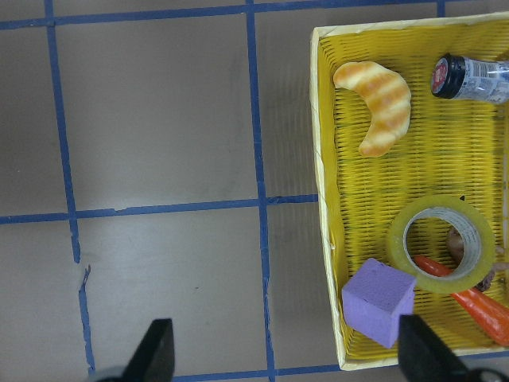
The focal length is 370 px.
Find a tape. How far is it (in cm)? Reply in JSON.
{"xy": [444, 207], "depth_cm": 42.3}
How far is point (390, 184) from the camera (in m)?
0.474
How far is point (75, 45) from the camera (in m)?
0.449
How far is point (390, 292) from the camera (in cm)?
39.9
